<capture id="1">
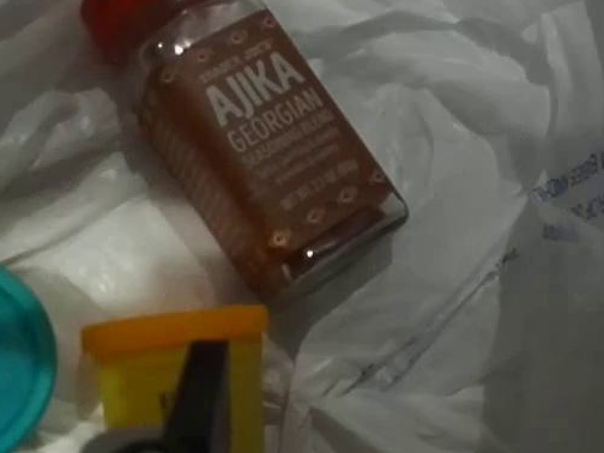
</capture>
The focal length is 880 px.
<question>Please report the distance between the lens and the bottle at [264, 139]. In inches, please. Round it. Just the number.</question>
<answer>9</answer>
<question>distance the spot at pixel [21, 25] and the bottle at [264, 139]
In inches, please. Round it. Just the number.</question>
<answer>3</answer>
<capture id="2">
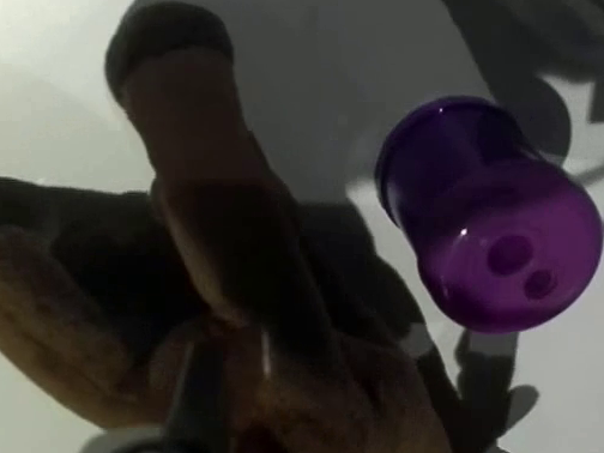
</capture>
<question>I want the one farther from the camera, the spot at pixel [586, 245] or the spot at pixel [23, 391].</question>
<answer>spot at pixel [23, 391]</answer>
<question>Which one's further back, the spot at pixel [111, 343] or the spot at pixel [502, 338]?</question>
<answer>spot at pixel [502, 338]</answer>
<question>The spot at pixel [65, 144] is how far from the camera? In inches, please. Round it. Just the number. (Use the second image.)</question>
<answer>9</answer>
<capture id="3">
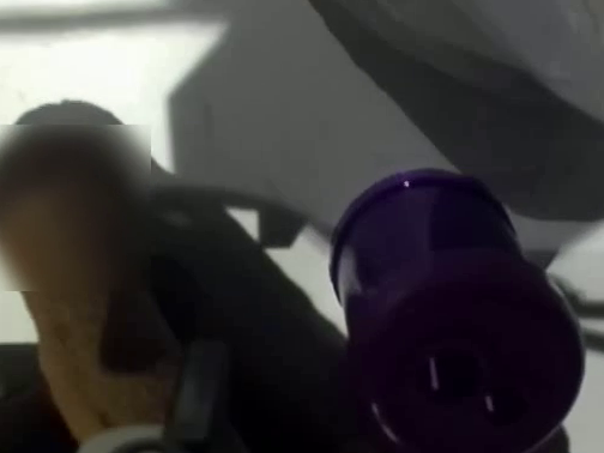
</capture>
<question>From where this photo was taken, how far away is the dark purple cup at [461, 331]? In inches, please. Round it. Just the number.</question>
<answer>6</answer>
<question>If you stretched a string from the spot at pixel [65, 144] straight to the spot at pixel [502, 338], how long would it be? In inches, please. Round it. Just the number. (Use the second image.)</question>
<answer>6</answer>
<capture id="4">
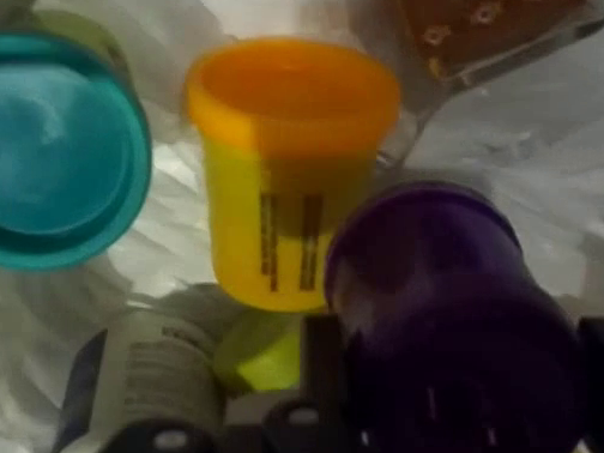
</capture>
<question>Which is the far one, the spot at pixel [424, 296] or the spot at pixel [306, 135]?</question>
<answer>spot at pixel [306, 135]</answer>
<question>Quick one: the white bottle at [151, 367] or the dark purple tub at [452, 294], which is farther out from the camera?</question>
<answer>white bottle</answer>
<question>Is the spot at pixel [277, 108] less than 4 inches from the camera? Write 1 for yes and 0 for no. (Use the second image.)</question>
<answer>0</answer>
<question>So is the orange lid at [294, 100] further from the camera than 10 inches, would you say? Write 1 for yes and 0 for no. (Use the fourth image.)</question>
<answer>0</answer>
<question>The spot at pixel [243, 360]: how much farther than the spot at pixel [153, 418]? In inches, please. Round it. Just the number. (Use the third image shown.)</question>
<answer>2</answer>
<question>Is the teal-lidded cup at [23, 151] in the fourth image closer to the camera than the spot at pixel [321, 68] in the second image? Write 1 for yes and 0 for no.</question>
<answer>1</answer>
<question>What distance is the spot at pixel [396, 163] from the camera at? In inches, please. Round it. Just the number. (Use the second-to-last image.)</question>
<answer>8</answer>
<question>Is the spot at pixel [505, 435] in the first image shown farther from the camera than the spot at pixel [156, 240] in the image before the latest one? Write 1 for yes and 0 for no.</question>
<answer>1</answer>
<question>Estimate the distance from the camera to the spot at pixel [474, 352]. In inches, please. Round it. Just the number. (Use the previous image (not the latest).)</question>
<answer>6</answer>
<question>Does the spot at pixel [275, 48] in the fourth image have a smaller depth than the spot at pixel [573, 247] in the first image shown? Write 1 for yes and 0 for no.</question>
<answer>1</answer>
